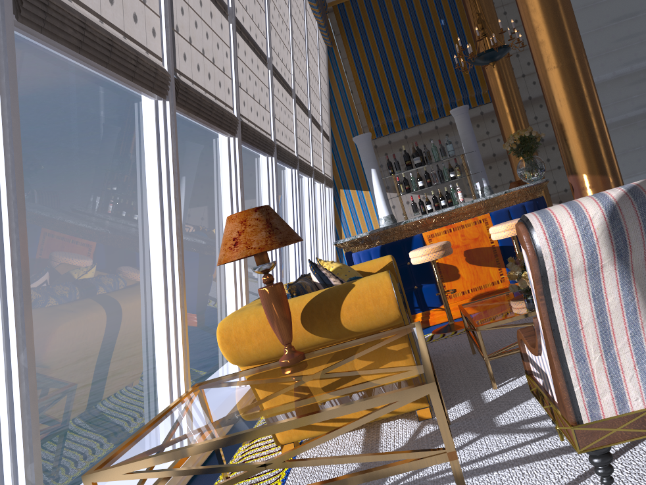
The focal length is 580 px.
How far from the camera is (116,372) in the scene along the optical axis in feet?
66.6

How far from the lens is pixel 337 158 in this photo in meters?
12.4

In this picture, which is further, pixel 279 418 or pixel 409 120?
pixel 409 120

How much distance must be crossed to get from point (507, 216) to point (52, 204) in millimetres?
18329

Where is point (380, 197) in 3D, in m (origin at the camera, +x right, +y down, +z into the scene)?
(0.69, -0.53, 6.96)

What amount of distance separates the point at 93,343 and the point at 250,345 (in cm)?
1865

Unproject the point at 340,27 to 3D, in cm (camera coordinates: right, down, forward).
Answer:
(36, -446, 1217)

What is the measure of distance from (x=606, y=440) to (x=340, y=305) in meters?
1.49

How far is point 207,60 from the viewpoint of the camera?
4303mm

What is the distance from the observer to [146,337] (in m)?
20.9

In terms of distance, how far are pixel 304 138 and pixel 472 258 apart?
13.2 feet

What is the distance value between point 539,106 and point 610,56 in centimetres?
163

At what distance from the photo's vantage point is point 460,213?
5648mm

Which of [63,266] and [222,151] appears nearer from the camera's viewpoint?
[222,151]

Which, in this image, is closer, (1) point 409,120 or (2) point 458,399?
(2) point 458,399

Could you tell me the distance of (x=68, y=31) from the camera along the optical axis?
2.40 meters

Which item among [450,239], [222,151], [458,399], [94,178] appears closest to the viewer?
[458,399]

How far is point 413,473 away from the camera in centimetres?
252

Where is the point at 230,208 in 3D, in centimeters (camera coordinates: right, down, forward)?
(-78, -28, 497)

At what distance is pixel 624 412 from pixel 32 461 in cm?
197

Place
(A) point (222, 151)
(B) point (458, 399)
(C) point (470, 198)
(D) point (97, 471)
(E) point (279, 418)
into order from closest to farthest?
1. (D) point (97, 471)
2. (E) point (279, 418)
3. (B) point (458, 399)
4. (A) point (222, 151)
5. (C) point (470, 198)

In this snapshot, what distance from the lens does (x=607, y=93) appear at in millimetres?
11564

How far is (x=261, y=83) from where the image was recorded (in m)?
6.06
